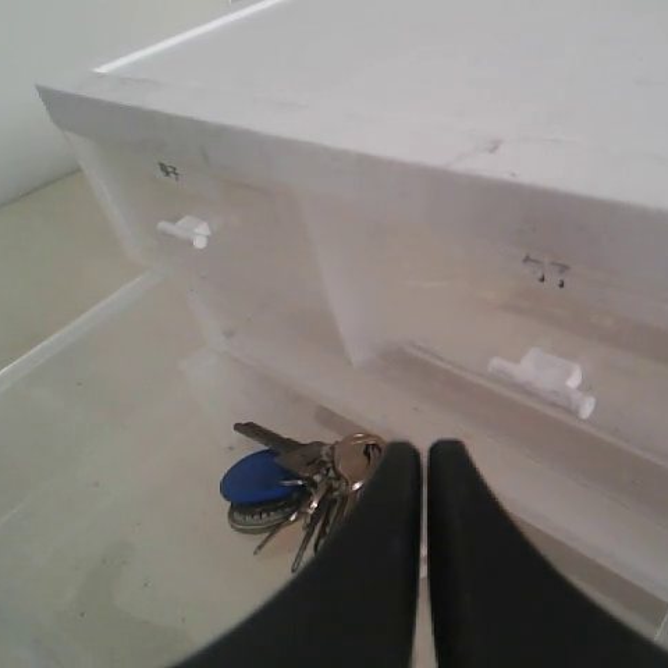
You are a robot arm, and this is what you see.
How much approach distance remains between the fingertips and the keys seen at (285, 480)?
approximately 13.5 centimeters
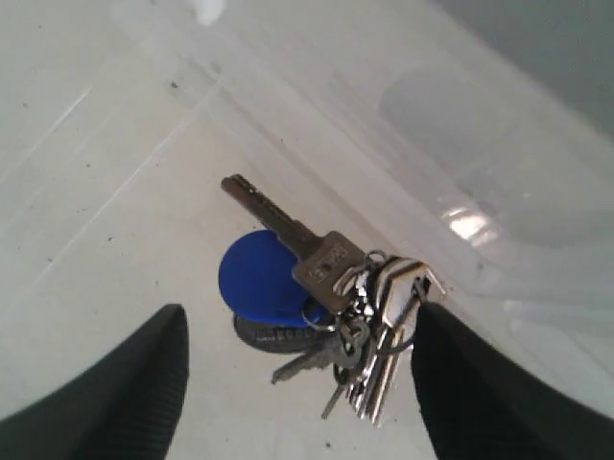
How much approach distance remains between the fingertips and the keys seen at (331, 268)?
approximately 3.3 centimeters
